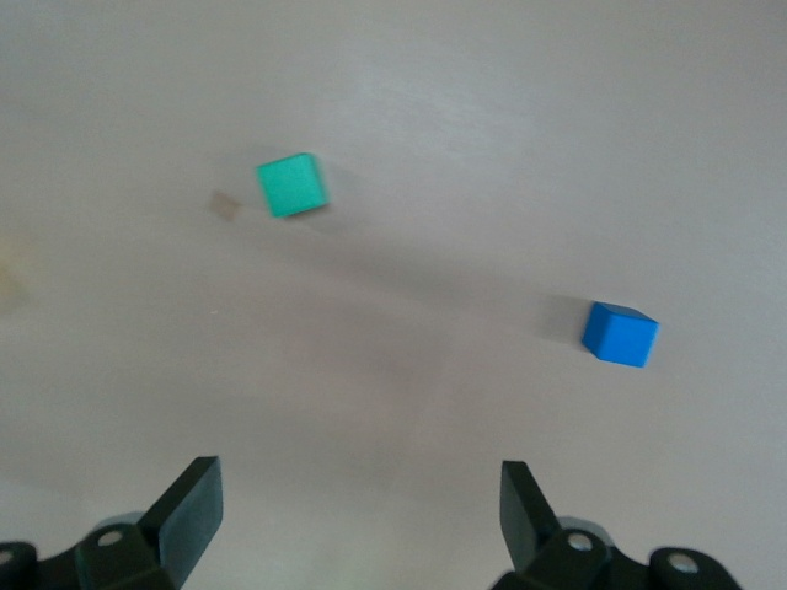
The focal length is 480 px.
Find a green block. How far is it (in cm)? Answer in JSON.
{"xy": [292, 184], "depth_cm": 43.3}
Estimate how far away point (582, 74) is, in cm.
45.1
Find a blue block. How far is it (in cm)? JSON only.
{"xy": [621, 333], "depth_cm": 46.7}
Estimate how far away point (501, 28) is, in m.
0.442
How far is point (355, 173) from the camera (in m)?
0.478
